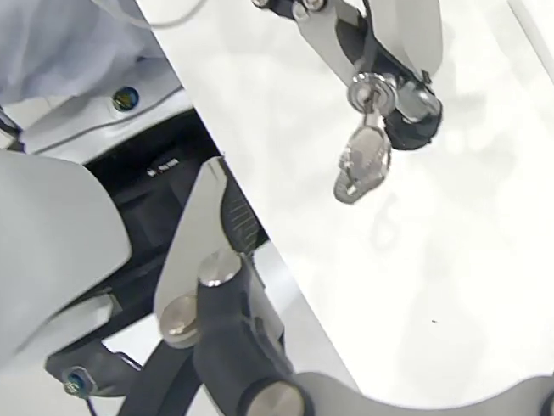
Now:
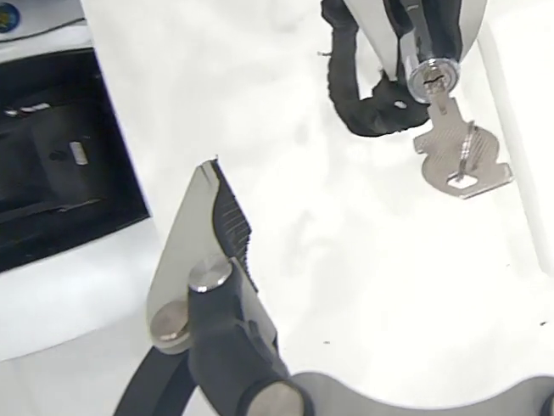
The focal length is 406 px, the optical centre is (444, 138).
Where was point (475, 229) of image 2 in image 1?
[553, 197]
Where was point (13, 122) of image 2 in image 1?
[154, 180]
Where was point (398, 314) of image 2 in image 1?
[495, 288]
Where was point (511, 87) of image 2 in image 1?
out of view
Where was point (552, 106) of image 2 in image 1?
out of view
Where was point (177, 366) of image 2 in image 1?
on the gripper
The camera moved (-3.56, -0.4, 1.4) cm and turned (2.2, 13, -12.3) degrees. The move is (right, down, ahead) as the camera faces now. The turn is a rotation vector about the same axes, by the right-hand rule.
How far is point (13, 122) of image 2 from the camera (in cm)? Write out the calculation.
Match in image 1: (154, 180)
Lens distortion: too large to triangulate
Depth ≈ 63.1 cm
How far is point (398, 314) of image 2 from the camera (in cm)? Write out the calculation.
Match in image 1: (495, 288)
Lens distortion: small
With the camera's turn undone = (495, 288) rotated by (-2.2, -13, 12.3) degrees = (368, 305)
Parallax in x = 368 - 398 = -30 px
Pixels from centre = 368 - 444 = -76 px
Depth = (focal length * move right - pixels from centre * move ahead) / parallax = (406 * (-3.56) - (-76) * 1.4) / (-30) = (-1445.36 - (-106.4)) / (-30) = -1338.96 / (-30) = 44.6 cm
